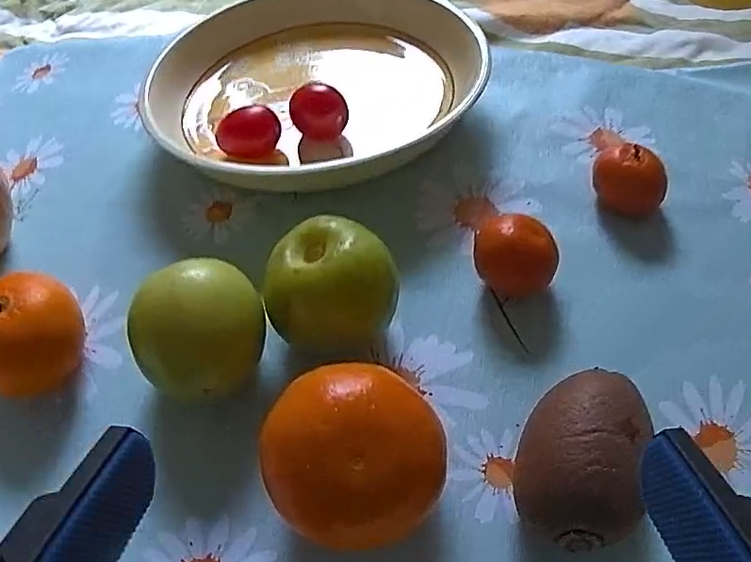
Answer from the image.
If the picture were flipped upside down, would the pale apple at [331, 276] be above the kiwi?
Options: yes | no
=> no
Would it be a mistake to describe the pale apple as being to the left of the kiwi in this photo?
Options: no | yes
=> no
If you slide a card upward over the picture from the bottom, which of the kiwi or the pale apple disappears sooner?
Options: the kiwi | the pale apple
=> the kiwi
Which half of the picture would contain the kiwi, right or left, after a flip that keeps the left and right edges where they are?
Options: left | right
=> right
